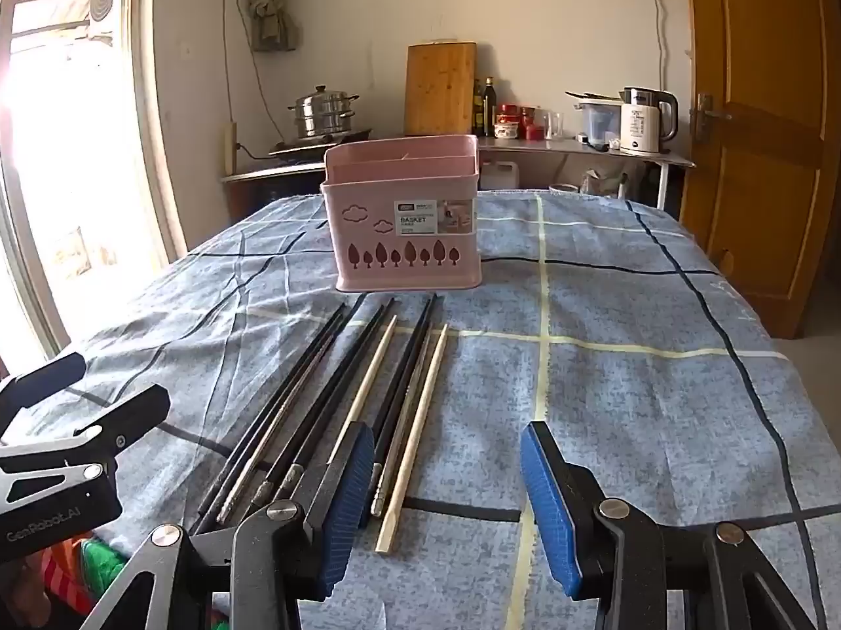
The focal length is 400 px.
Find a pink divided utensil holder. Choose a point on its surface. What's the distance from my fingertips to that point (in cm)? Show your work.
Where the fingertips would meet: at (447, 443), depth ~ 12.9 cm
Pink divided utensil holder: at (401, 198), depth ~ 34.8 cm
Ahead = object depth - fingertip depth = 34.8 - 12.9 = 21.9 cm
Right of the fingertips ~ -4.0 cm
Down from the fingertips ~ -15.7 cm
Straight-line distance = sqrt(ahead**2 + right**2 + down**2) = sqrt(21.9**2 + (-4.0)**2 + (-15.7)**2) = 27.2 cm
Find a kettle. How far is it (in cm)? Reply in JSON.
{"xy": [641, 103], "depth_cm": 105.5}
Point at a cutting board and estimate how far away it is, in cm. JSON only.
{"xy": [441, 71], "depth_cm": 147.4}
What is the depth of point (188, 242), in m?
1.376
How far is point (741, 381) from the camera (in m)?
0.239
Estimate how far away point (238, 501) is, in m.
0.190
